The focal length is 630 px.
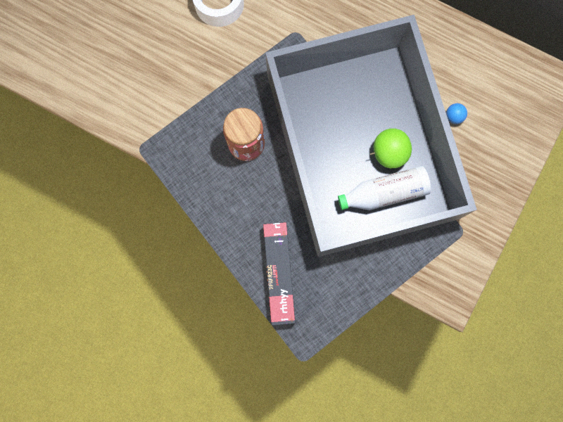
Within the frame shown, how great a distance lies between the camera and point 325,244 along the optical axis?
1.162 metres

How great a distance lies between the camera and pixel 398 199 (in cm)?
124.7

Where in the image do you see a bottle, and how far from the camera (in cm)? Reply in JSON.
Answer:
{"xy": [388, 190], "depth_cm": 123.6}

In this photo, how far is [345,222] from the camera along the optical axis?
1.286 meters

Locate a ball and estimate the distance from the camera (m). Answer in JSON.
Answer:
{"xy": [457, 113], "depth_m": 1.281}

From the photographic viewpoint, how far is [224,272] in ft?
6.250

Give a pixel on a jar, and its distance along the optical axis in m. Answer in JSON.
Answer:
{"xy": [244, 133], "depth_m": 1.184}

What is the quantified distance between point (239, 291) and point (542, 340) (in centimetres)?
90.7

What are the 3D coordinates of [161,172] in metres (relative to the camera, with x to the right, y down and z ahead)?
(-0.249, -0.080, 1.309)

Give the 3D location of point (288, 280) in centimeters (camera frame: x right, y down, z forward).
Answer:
(1.3, 13.5, 123.4)

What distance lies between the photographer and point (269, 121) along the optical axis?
1.324 meters

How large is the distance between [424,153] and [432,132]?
0.176ft

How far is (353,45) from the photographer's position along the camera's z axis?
126.9cm

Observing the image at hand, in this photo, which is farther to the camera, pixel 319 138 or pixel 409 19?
pixel 319 138

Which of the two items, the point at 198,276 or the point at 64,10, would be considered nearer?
the point at 64,10

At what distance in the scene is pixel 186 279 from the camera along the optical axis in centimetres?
190.3

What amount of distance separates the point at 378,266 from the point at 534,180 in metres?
0.371

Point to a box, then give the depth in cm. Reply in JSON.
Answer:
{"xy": [279, 273], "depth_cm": 123.6}

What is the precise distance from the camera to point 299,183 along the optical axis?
1.246m

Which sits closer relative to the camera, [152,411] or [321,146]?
[321,146]

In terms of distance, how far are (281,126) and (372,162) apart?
202 millimetres
